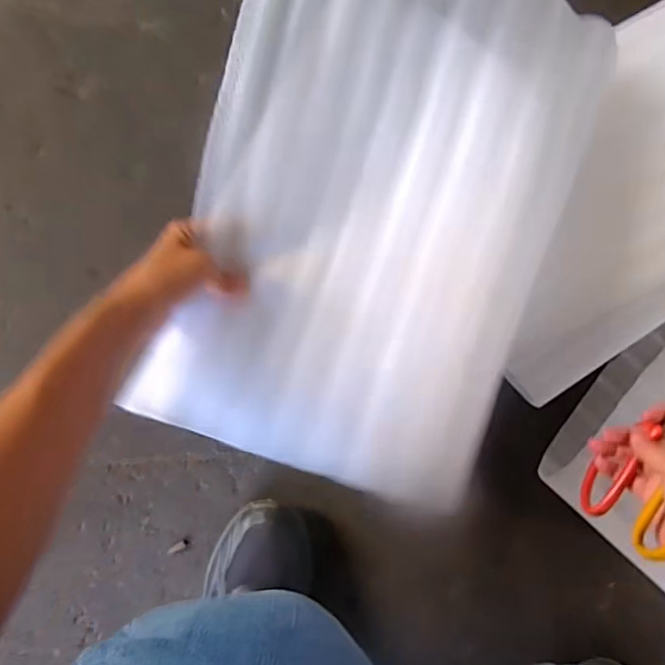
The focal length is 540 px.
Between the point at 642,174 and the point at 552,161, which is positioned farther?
the point at 642,174

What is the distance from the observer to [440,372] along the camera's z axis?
1.333 feet

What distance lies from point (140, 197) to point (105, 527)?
338mm

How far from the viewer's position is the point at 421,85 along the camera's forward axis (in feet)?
1.32

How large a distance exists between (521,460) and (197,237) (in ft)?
1.18

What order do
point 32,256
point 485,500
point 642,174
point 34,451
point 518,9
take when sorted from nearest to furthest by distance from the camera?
1. point 34,451
2. point 518,9
3. point 642,174
4. point 485,500
5. point 32,256

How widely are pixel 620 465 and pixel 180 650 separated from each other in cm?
37.2

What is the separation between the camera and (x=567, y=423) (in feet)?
1.71

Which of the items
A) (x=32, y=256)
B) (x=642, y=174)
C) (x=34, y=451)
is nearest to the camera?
(x=34, y=451)

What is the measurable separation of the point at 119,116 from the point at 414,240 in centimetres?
38.3

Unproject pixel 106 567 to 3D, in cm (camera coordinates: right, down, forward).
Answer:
(-21.8, 23.2, 56.1)

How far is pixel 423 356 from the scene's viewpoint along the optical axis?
0.41m

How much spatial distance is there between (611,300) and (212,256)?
1.167ft

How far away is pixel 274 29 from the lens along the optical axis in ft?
1.27

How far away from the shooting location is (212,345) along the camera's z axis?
42.5 cm

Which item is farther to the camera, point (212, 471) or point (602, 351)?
point (212, 471)

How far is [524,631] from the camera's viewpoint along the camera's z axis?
0.51m

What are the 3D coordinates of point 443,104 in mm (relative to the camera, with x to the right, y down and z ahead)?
(86, -174, 404)

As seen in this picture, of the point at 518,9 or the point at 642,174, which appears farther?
the point at 642,174

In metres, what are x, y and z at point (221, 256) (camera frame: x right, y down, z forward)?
(-0.081, -0.057, 0.417)

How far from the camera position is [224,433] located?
411 mm

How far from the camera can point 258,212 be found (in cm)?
41.7

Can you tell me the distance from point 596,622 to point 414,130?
19.43 inches
